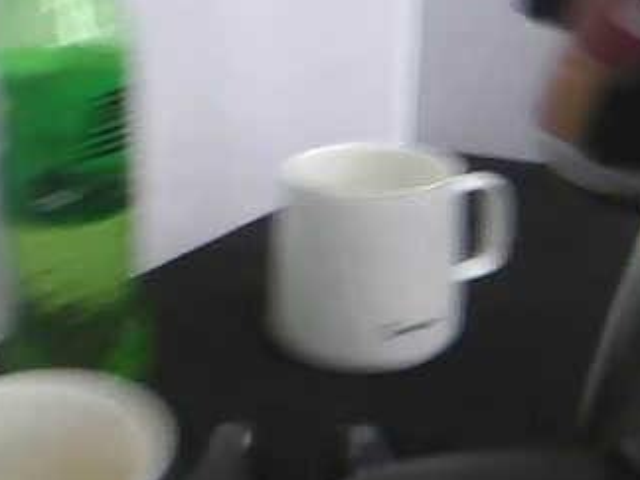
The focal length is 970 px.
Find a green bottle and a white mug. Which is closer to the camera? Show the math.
Green bottle: pixel (60, 46), depth ≈ 35.8 cm
White mug: pixel (372, 273), depth ≈ 44.2 cm
Depths: 35.8 < 44.2
Answer: green bottle
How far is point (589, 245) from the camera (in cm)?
59.7
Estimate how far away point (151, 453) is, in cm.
25.3
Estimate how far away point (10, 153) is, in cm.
36.8
